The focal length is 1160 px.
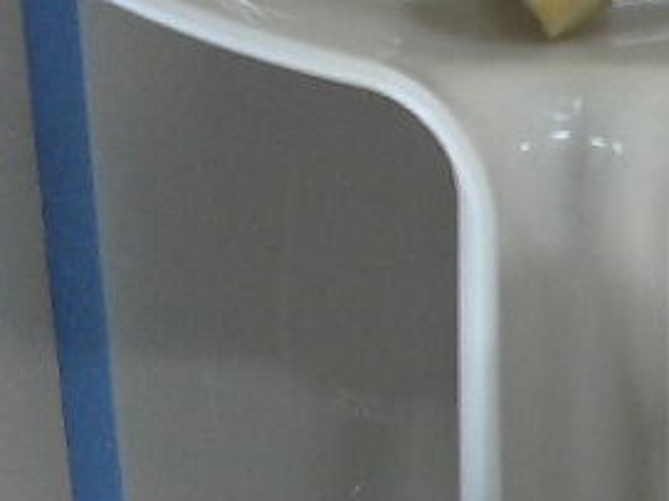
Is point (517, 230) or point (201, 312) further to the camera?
point (201, 312)

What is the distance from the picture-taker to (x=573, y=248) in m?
0.151

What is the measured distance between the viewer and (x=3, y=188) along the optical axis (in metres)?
0.225

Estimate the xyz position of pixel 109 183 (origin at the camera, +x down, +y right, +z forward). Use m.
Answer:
(-0.012, -0.041, 0.223)

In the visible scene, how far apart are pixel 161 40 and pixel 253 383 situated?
0.218 ft

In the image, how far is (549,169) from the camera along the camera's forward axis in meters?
0.152

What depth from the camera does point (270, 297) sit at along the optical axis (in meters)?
0.226

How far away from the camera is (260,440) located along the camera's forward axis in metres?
0.232

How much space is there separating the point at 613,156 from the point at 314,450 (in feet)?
0.345

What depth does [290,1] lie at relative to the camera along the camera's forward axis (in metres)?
0.194

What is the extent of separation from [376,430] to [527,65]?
9.8 centimetres

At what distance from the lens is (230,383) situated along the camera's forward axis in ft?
0.754

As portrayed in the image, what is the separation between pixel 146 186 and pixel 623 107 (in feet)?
0.338

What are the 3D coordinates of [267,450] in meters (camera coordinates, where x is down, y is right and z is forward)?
(0.040, -0.013, 0.232)

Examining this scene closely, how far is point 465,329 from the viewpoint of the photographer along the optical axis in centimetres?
15.1

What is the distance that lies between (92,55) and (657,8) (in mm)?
101

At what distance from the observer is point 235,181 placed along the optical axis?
0.222 meters

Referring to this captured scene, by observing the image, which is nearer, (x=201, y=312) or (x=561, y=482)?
(x=561, y=482)

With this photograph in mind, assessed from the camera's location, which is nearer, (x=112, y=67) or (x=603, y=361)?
(x=603, y=361)

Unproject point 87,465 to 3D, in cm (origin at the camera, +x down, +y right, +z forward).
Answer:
(4.3, -4.9, 23.5)
